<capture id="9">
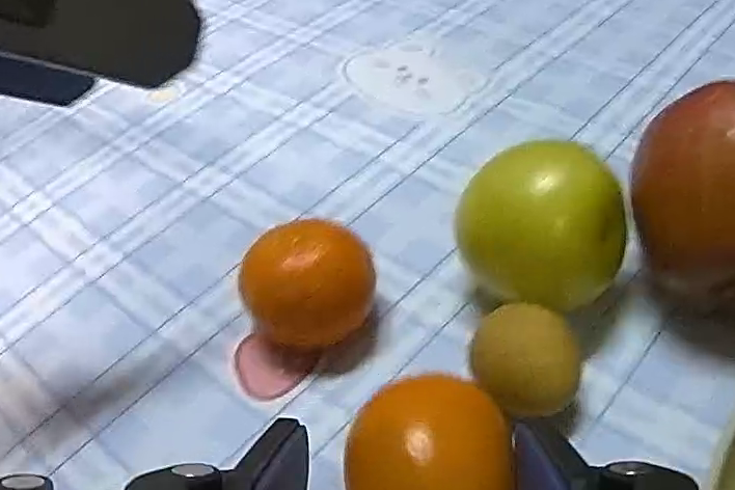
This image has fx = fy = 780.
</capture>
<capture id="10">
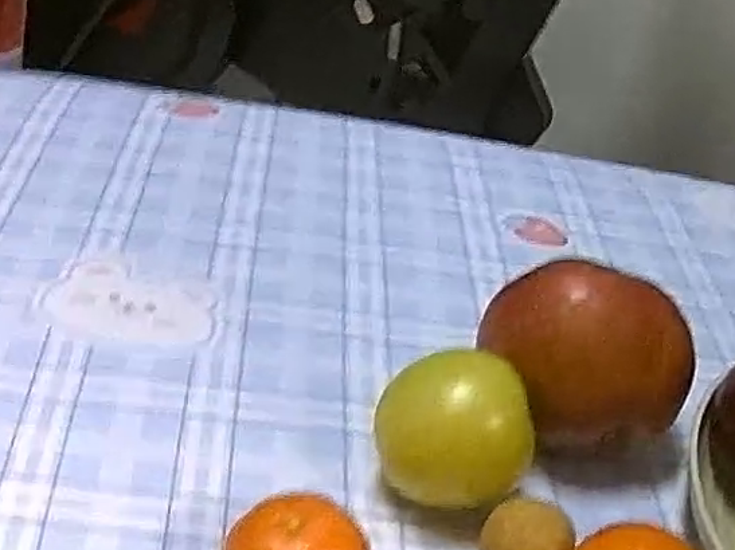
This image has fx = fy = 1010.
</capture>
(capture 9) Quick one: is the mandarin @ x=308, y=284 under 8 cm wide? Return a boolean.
true
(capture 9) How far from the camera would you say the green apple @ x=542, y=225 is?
Maybe 18.9 cm.
